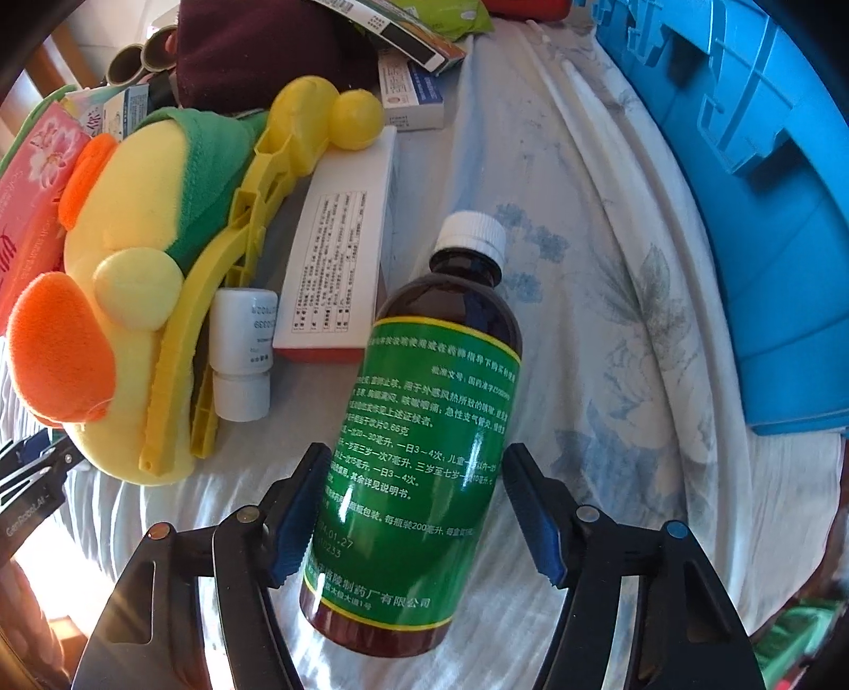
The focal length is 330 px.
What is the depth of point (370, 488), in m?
0.084
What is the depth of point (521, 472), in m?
0.095
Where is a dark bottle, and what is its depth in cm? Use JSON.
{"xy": [414, 470], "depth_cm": 8.3}
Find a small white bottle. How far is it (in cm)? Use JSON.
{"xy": [243, 315], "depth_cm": 10.8}
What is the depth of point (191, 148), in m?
0.085
